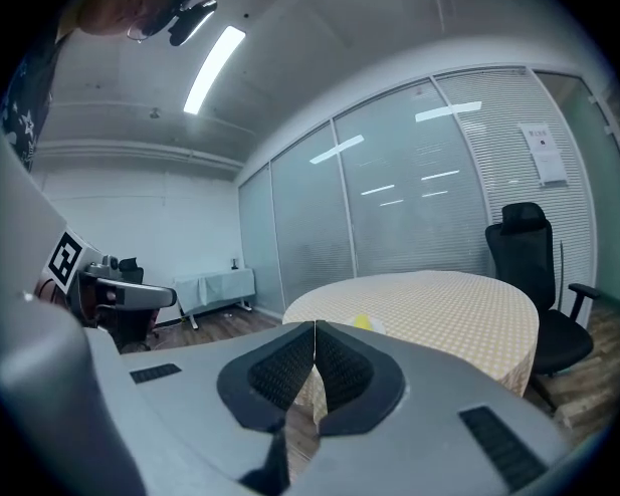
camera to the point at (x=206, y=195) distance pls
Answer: Looks like 241.3 centimeters.
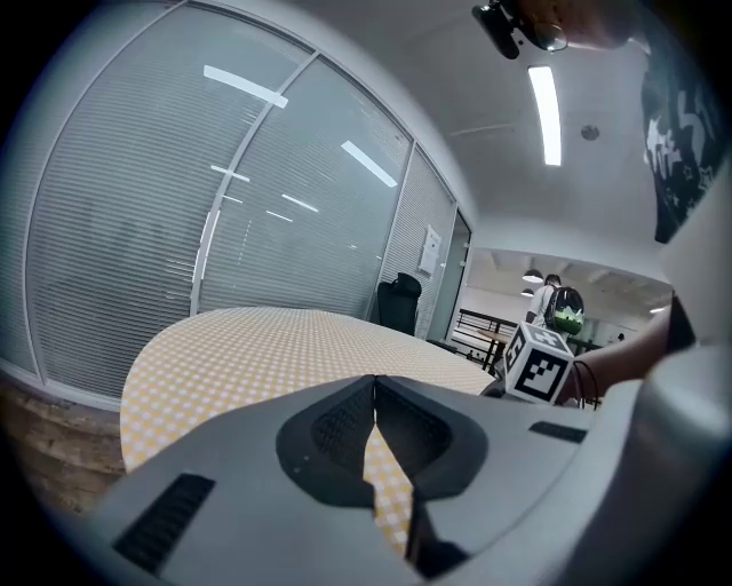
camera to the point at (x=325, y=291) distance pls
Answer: Looks like 102.5 centimeters.
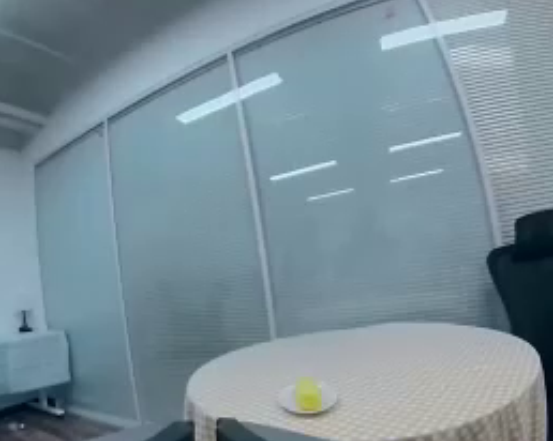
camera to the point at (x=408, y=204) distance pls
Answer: Looks like 146.5 centimeters.
